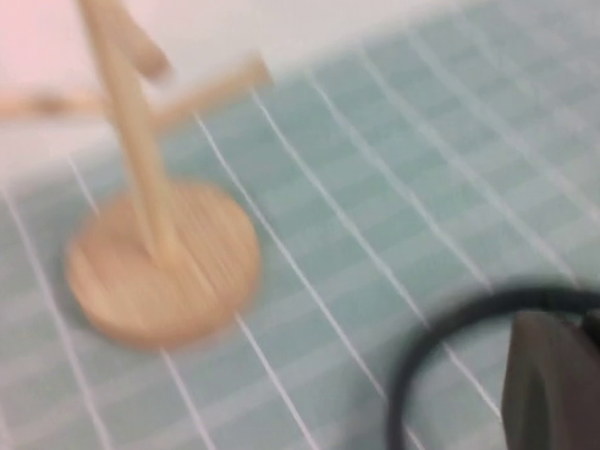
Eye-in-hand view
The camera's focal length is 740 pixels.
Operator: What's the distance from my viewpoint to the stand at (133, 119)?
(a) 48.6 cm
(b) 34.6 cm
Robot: b
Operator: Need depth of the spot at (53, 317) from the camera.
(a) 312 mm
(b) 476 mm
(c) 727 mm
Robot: b
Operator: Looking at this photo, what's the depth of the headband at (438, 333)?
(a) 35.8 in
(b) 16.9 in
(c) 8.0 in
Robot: b
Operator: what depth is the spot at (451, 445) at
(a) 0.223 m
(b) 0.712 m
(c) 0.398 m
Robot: c
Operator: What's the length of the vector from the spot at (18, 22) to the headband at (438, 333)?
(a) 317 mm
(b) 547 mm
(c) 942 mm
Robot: a
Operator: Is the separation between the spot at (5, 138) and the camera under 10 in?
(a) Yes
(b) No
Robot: b
